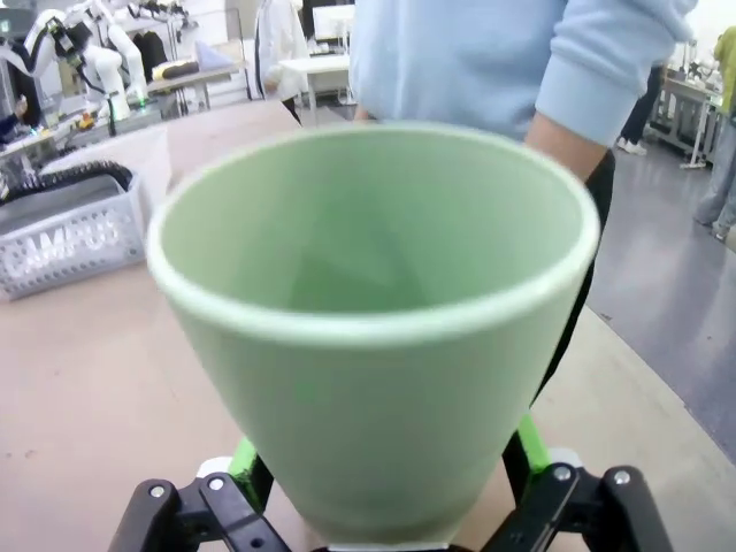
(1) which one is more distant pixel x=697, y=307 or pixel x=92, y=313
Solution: Pixel x=697, y=307
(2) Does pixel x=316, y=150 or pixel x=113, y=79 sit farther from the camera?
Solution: Pixel x=113, y=79
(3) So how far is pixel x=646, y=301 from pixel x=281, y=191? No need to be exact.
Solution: 199 cm
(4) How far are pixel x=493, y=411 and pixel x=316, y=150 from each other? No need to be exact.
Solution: 7 cm
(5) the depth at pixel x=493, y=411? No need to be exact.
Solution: 7 cm
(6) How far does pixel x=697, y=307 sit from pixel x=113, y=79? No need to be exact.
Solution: 312 cm
